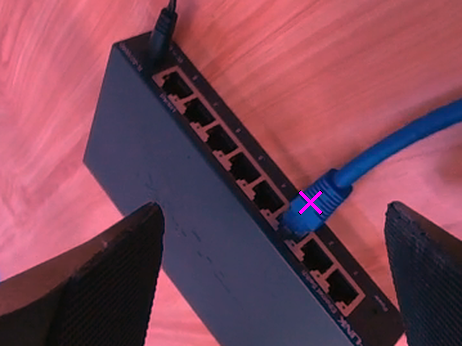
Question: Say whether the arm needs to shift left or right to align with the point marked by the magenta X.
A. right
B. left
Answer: A. right

